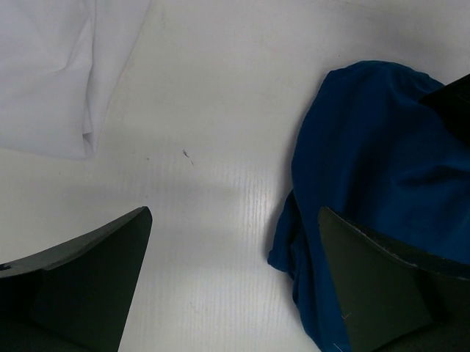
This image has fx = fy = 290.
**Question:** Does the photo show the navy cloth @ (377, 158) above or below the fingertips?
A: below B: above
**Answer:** B

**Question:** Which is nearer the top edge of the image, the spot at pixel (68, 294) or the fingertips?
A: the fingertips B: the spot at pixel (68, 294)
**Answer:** A

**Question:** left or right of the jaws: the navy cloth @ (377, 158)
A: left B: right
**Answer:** B

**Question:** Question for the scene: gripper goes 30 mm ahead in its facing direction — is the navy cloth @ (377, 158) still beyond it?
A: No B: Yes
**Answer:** B

